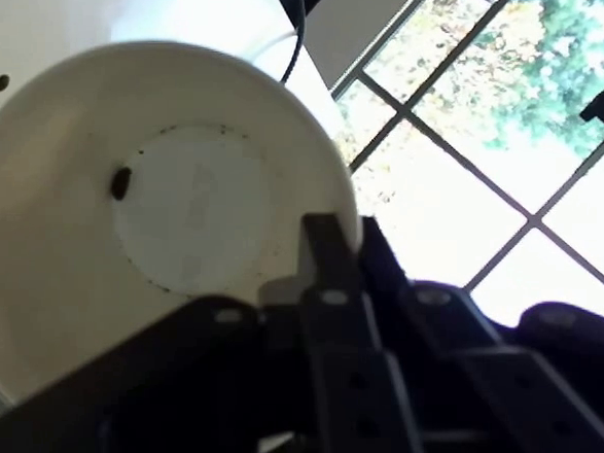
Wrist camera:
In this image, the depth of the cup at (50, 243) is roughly 0.190m.
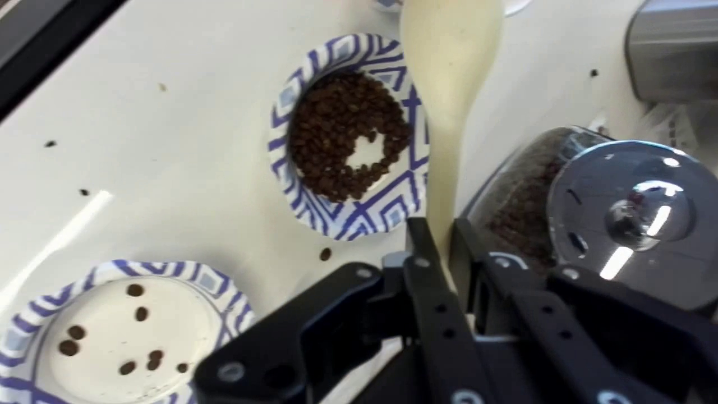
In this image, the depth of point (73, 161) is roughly 0.245m.
